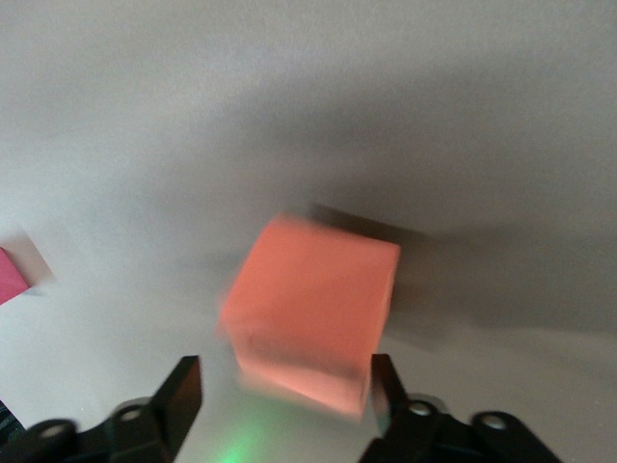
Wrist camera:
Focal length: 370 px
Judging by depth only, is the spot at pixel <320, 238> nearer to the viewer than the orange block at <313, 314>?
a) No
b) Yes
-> a
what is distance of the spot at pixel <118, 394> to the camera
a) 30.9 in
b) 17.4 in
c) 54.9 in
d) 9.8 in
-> b
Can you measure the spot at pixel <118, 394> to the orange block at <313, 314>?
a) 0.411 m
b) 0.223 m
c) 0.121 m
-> a
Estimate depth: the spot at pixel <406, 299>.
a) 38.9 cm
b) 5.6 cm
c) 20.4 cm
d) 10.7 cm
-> c
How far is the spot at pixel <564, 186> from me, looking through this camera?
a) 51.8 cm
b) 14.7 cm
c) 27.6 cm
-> b
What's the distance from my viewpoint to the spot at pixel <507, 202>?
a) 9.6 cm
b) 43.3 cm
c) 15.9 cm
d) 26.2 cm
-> c
